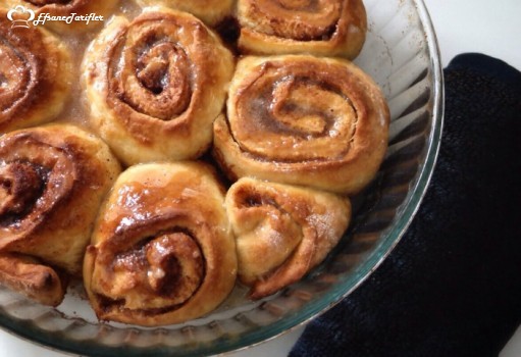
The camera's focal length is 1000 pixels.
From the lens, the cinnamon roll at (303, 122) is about 48.5 centimeters away.
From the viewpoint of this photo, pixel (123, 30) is 49.1 centimeters away.
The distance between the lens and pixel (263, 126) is 48.4 centimeters.
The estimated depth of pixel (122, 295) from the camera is 46.4 centimeters.
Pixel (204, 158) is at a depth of 50.1 centimeters.
